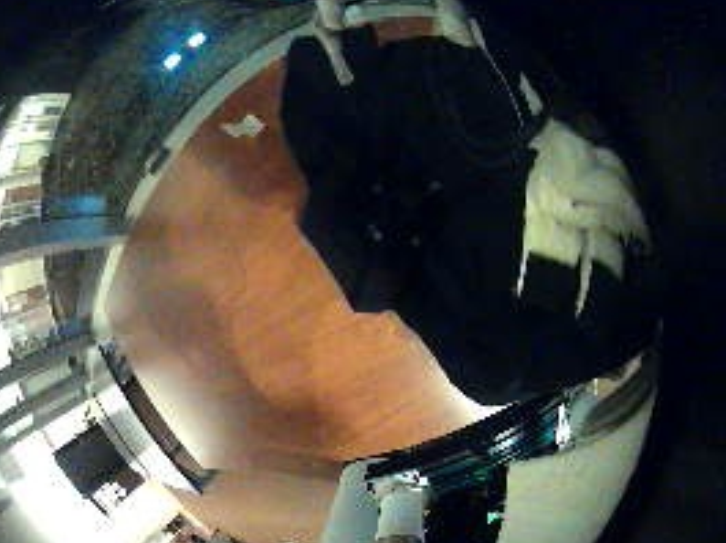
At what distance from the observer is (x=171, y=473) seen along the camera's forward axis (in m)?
0.321

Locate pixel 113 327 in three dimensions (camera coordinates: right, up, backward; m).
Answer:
(-0.682, -0.107, -0.278)

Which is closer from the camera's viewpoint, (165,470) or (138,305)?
(138,305)

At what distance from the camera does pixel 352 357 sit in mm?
247

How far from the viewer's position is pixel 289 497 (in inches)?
42.42

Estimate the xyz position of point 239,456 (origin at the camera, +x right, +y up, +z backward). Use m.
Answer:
(-0.244, -0.398, -0.267)

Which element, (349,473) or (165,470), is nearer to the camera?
(165,470)

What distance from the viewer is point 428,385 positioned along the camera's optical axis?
0.243 m

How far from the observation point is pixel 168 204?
25.2 cm

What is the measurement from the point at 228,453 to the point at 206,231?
48.3 cm

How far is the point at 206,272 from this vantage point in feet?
0.830

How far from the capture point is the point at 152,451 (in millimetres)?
319

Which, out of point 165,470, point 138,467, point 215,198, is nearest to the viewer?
point 215,198

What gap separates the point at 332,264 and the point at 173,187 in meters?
0.309

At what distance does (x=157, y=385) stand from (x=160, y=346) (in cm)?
14.0

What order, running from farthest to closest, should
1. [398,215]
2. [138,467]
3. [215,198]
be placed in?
[138,467], [215,198], [398,215]

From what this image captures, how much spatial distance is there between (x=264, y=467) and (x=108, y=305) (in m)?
0.627

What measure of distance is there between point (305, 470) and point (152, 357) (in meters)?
1.551

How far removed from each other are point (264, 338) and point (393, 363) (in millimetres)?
179

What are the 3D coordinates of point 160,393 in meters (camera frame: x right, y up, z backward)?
(-0.489, -0.282, -0.275)

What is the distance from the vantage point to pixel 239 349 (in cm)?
25.5

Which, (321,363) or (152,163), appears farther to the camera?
(152,163)

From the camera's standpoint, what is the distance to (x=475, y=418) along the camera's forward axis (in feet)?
0.789
